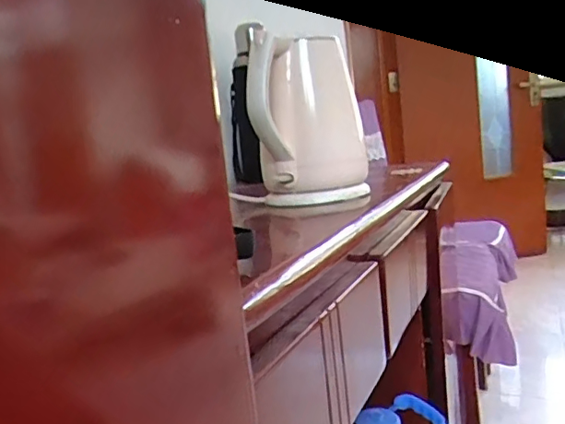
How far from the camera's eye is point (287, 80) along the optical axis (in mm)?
734

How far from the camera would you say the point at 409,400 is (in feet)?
2.45

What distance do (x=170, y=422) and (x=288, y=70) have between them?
36.83 inches

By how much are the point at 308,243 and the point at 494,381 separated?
1283 mm

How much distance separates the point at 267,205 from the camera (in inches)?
29.74

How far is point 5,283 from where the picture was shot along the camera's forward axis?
1.91m

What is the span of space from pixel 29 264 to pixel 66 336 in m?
0.64

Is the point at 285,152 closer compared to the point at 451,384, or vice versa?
the point at 285,152

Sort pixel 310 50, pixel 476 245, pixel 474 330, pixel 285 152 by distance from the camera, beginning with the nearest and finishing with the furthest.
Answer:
pixel 285 152, pixel 310 50, pixel 474 330, pixel 476 245

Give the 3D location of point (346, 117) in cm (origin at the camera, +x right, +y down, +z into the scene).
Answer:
(9.0, -13.3, 77.8)

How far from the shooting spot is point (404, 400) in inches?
29.57

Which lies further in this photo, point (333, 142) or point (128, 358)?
point (128, 358)

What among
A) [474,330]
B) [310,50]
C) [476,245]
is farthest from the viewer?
[476,245]

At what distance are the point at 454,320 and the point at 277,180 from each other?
0.73 meters

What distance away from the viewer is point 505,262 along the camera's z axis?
1.59m

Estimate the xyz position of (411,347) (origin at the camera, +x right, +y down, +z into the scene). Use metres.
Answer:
(0.222, 0.232, 0.949)

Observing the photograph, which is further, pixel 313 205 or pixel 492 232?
pixel 492 232

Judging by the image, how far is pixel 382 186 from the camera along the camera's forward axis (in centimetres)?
105.3

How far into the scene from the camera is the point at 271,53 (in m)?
0.69

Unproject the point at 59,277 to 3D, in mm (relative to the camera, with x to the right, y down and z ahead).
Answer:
(-769, 227, 1902)

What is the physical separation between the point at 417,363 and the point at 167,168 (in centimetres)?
143.4

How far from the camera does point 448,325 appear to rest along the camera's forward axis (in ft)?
4.09

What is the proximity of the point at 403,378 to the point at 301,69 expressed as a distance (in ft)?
1.88
